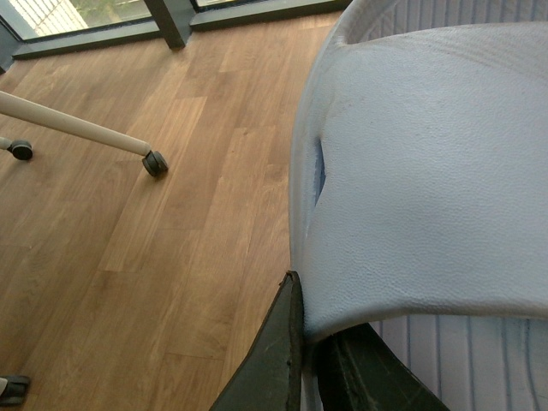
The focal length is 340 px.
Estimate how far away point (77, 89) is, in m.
1.18
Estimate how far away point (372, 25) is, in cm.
13.4
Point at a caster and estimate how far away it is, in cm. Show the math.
Pixel: (155, 163)
Opposite edges: (148, 154), (162, 173)
Apparent span = sqrt((162 - 148)^2 + (173 - 154)^2) = 24 px
Physical span ≈ 5.5 cm
Depth = focal length * physical span / apparent span = 340 * 5.5 / 24 = 77.9 cm
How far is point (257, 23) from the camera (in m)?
1.12
